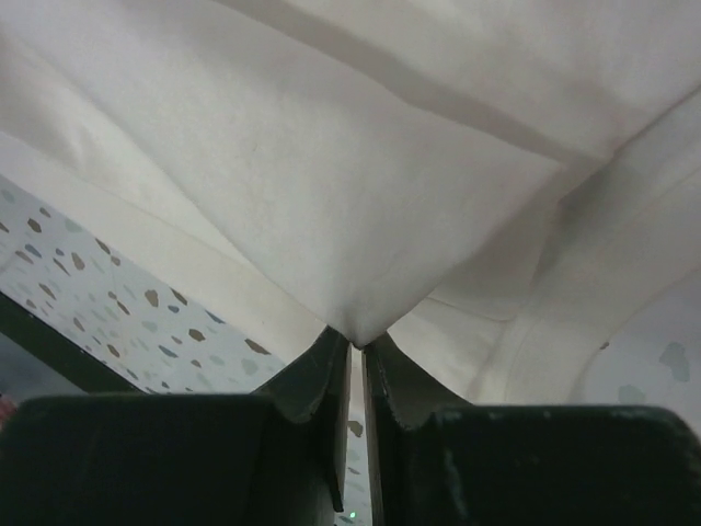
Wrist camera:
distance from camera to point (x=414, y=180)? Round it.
About 12cm from the camera.
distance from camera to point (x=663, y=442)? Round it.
About 3cm from the camera.
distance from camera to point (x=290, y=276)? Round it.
About 15cm from the camera.
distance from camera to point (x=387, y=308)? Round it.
About 13cm from the camera.
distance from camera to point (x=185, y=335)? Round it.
About 31cm from the camera.
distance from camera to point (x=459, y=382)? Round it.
About 19cm from the camera.
